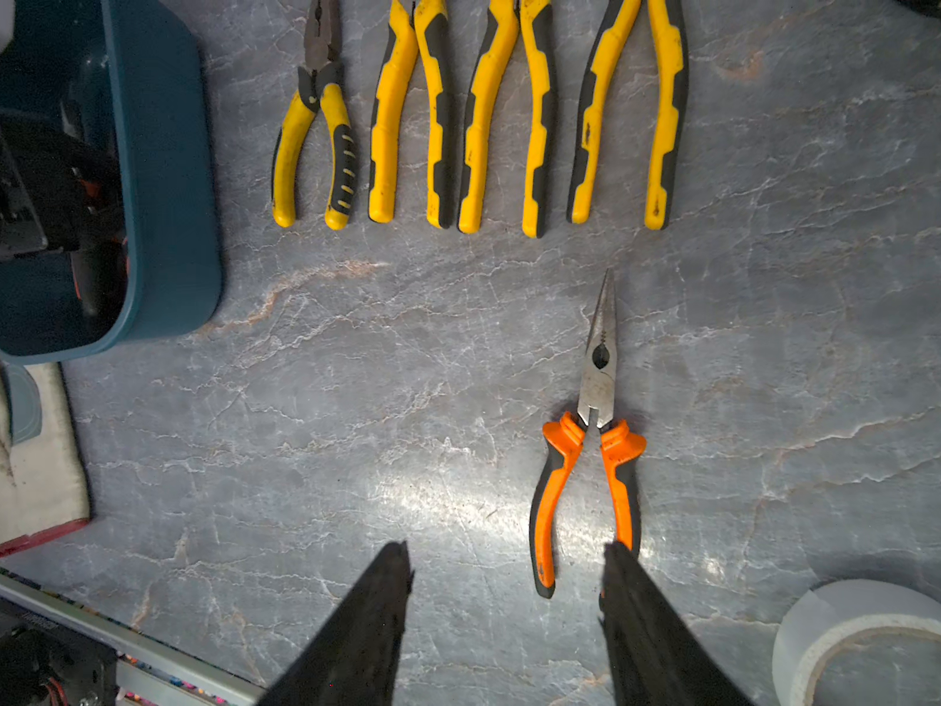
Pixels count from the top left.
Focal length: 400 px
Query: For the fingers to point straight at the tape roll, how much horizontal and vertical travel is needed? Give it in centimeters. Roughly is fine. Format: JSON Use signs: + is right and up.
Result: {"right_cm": 15, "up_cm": -9}
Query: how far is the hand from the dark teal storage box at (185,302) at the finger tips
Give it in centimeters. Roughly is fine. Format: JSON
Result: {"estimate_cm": 28}
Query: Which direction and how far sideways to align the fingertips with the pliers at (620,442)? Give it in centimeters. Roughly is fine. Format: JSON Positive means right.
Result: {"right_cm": 6}
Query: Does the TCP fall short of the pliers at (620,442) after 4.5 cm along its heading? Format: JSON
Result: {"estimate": true}
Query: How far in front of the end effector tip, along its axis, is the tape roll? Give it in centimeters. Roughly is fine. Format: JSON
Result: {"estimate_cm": 5}
